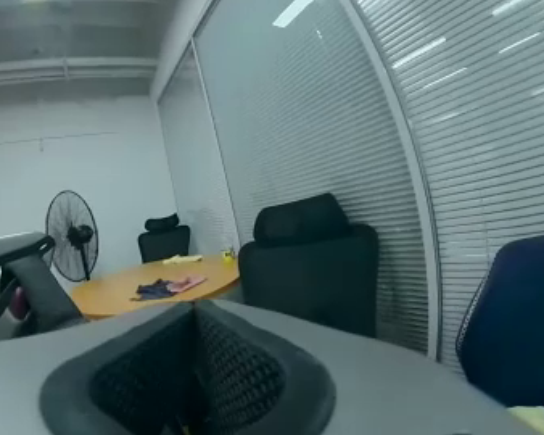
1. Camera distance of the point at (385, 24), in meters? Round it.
0.66
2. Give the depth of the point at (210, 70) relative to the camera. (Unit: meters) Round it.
1.43
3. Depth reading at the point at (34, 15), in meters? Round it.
1.13
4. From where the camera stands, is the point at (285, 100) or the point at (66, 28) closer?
point at (285, 100)
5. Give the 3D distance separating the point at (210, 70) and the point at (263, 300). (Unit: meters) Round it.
1.46
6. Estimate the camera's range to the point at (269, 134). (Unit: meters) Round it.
1.21
